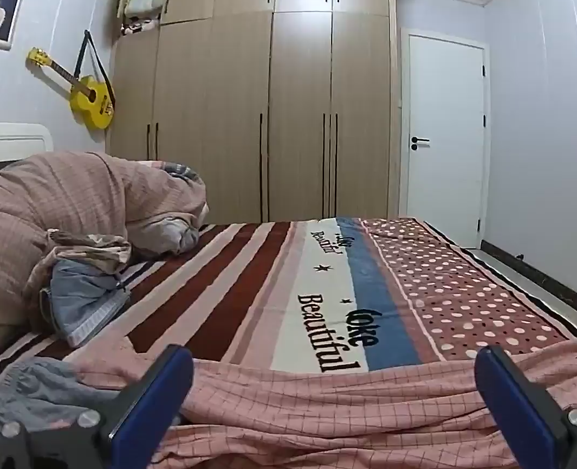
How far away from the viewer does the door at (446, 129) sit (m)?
2.59 m

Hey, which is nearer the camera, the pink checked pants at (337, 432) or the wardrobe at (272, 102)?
the pink checked pants

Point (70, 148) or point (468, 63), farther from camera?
point (468, 63)

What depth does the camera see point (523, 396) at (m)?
0.07 m

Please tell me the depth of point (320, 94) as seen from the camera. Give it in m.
2.08 m

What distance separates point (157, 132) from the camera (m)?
2.19 m

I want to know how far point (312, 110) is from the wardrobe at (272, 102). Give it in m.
0.27 m

